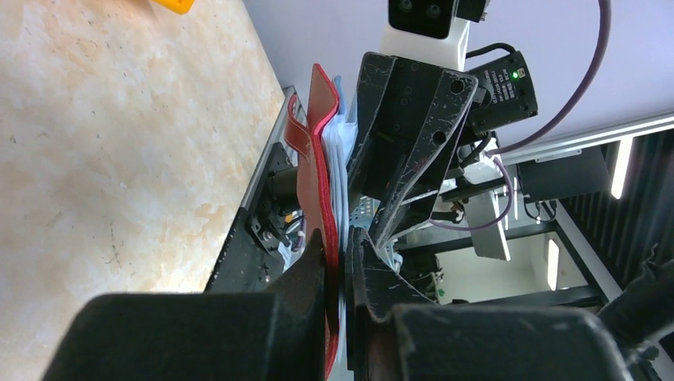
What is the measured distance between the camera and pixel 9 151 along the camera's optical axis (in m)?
0.189

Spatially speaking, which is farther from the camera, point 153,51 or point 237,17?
point 237,17

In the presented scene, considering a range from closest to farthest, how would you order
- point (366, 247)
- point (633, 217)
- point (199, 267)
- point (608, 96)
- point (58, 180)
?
point (366, 247) < point (58, 180) < point (199, 267) < point (608, 96) < point (633, 217)

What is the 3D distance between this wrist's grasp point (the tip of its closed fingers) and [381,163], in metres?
0.092

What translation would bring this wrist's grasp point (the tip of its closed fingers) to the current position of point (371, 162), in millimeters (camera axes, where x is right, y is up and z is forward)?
(19, 38, 80)

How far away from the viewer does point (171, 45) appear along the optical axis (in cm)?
35.3

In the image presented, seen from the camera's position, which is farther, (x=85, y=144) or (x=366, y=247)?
(x=85, y=144)

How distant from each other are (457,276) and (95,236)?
193.56 inches

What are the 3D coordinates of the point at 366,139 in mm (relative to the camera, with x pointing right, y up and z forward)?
(15, 32, 214)

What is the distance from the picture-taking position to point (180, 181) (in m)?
0.321

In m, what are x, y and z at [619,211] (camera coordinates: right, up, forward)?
(2.753, -0.209, 3.373)

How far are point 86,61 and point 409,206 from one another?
257 millimetres

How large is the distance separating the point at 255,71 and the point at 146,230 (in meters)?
0.366

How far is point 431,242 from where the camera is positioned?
456.3 centimetres

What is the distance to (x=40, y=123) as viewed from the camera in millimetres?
208

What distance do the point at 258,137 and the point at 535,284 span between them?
4829mm

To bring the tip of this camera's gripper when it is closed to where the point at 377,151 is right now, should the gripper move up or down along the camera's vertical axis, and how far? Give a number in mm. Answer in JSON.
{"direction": "up", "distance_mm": 46}

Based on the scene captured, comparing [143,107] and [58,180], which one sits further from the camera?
[143,107]

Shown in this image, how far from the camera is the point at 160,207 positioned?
0.950 ft

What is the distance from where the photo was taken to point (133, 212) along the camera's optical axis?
26.0cm

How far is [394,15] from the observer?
0.223 meters

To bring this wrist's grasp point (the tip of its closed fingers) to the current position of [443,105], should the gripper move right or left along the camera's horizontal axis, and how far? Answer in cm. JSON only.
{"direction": "right", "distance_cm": 6.1}

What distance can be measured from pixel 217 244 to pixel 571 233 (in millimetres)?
4768

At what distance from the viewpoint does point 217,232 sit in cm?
35.9

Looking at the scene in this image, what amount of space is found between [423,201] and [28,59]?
0.874ft

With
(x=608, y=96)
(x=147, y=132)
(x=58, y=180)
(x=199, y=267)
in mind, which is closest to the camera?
(x=58, y=180)

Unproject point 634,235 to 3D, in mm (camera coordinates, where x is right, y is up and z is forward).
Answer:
(2745, -421, 3189)
